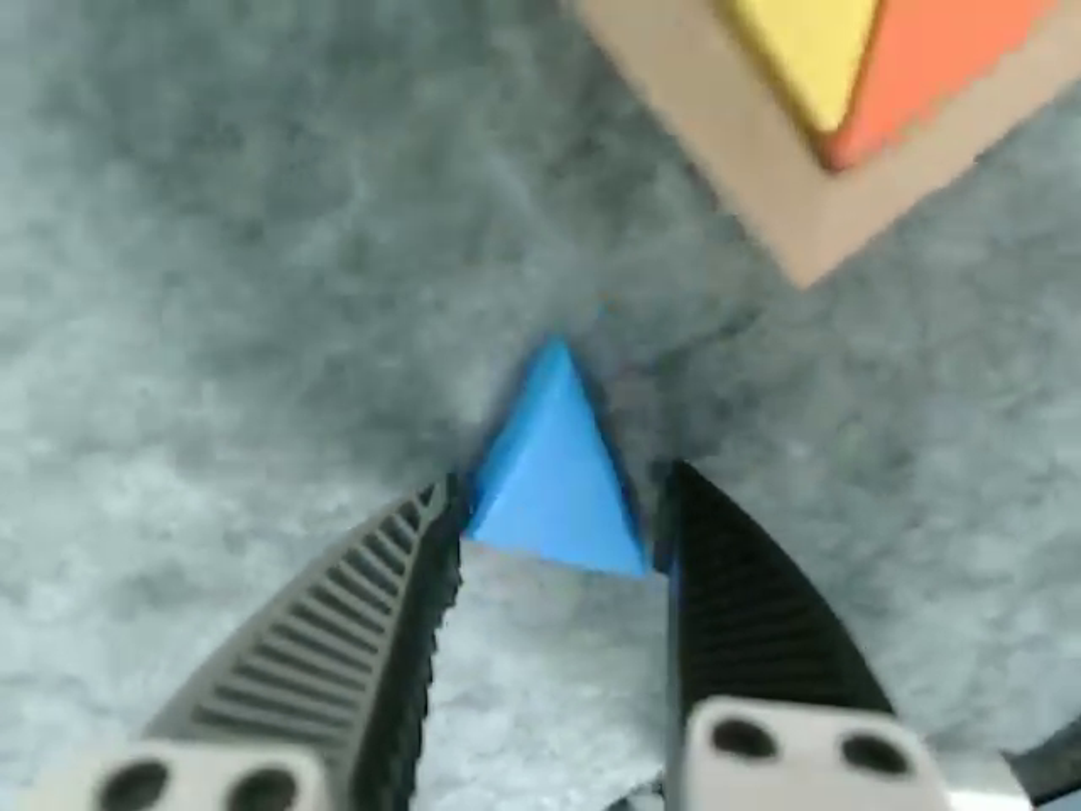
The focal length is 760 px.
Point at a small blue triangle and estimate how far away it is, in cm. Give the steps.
Position in the image: (554, 473)
Opposite edges: (477, 497), (608, 454)
Size in the image = √((608 − 477)² + (497 − 454)²) = 138 px
Real size ≈ 2.1 cm
Distance from the camera = focal length × real size ÷ size in the image = 760 × 2.1 ÷ 138 = 11.6 cm
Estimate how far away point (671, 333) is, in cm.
10.7
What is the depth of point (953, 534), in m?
0.139
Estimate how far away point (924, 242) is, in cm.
10.4
